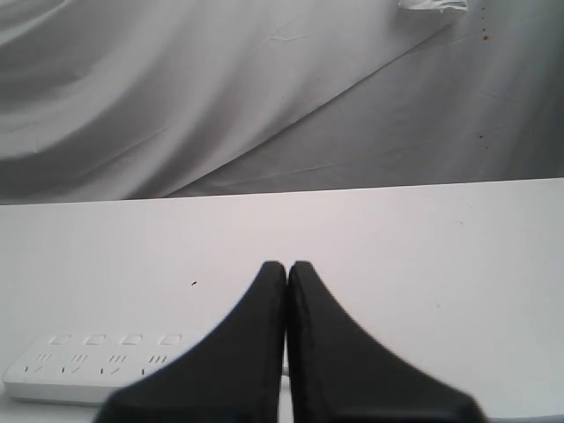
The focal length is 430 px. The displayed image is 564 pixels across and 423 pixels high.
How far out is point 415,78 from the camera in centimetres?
109.9

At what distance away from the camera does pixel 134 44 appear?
1.228m

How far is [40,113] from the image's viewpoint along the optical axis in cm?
138.3

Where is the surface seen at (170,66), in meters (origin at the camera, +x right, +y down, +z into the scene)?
(-0.310, -0.354, 1.227)

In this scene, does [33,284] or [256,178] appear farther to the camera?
[256,178]

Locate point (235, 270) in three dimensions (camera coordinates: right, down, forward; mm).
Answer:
(-60, 103, 574)

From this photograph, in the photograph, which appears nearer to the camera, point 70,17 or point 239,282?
point 239,282

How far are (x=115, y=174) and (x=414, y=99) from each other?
3.115ft

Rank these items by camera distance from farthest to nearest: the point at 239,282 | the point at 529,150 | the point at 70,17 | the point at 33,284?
the point at 70,17 > the point at 529,150 > the point at 33,284 > the point at 239,282

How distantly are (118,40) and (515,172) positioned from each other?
3.706 ft

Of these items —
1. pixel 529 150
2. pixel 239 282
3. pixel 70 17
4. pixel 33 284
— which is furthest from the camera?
pixel 70 17

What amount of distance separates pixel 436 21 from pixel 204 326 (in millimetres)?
902

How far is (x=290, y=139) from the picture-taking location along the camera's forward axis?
48.79 inches

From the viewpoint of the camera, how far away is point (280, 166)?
1.283 meters

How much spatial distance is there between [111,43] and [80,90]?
0.608 feet

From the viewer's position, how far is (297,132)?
122.6 cm

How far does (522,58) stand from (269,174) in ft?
2.323

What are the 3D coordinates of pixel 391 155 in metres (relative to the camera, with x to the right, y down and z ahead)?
(0.303, -0.100, 1.191)

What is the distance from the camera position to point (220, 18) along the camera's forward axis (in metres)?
1.148

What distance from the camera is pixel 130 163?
139.4 centimetres

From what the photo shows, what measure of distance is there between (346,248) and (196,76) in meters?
0.828

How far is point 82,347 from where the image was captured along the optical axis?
16.95 inches
